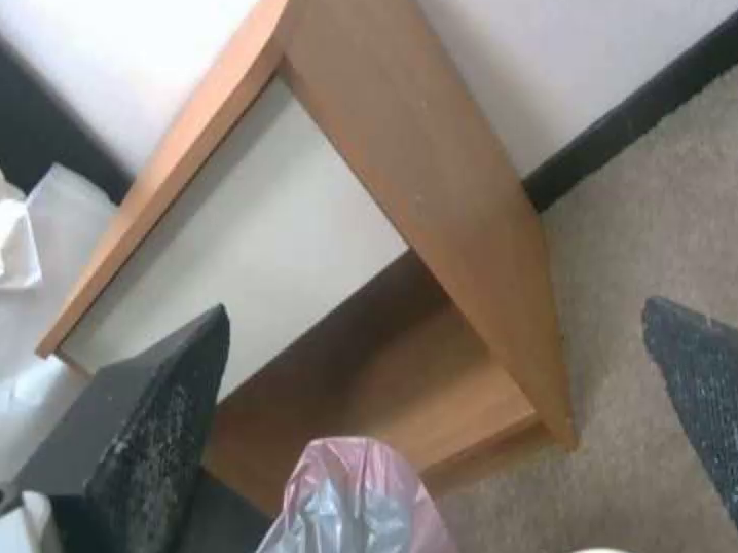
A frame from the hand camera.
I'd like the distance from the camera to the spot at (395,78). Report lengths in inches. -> 19.6 inches
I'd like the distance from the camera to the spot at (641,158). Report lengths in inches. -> 26.9 inches
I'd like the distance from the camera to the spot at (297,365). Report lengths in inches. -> 32.4 inches
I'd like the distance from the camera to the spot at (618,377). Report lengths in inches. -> 21.6 inches
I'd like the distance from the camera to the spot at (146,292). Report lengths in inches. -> 19.0 inches
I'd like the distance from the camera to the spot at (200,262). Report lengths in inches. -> 18.0 inches
